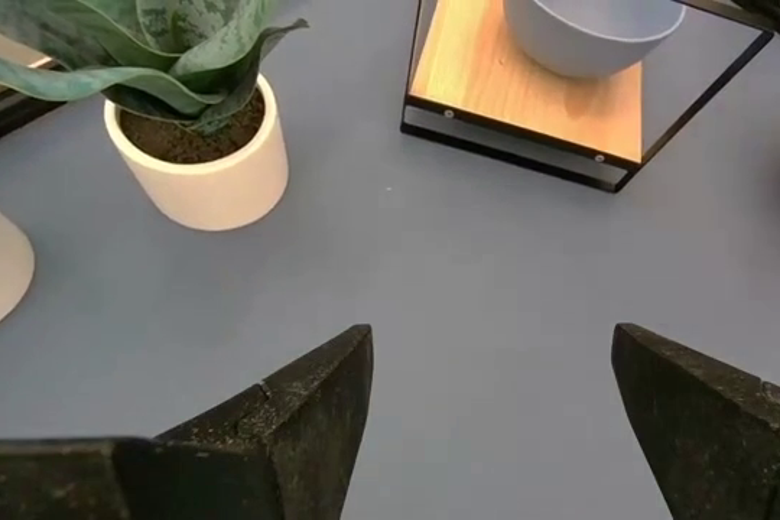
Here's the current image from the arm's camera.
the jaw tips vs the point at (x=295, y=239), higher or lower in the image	lower
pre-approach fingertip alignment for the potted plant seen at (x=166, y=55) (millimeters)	133 to the left, then 72 up
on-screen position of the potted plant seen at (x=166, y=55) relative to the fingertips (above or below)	above
